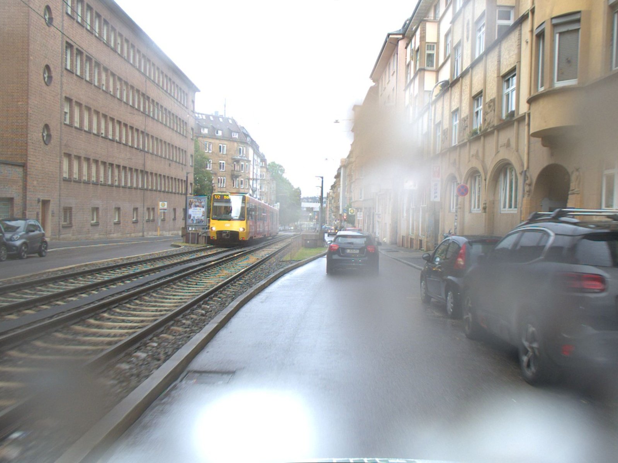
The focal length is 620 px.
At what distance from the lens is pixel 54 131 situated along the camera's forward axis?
38.4 metres

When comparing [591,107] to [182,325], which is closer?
[182,325]

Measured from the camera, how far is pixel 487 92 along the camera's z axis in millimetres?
25543

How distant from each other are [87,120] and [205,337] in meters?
40.1

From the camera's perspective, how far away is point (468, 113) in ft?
94.6

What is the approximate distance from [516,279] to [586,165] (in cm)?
1024

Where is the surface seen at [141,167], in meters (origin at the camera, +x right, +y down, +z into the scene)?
(-15.21, -5.59, 57.51)

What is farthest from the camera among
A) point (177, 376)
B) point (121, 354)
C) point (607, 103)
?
point (607, 103)

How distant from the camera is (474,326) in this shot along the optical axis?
29.2 ft

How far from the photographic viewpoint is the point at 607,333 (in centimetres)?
564

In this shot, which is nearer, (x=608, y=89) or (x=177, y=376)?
(x=177, y=376)

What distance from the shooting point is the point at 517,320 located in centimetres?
676

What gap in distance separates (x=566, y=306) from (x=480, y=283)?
2.85 m

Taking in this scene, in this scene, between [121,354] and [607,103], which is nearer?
[121,354]

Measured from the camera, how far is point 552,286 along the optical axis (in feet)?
19.5

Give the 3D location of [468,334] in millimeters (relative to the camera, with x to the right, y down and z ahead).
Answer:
(2398, 1481, 9315)

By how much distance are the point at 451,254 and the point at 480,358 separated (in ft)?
14.8

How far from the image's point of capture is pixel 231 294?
47.8ft

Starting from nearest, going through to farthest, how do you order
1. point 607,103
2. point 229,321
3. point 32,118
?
point 229,321
point 607,103
point 32,118

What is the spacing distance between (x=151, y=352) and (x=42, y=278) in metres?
10.5

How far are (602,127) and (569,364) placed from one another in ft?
35.9

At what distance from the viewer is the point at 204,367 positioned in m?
6.90

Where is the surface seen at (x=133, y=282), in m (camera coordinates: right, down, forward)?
(-4.74, 1.31, 17.05)
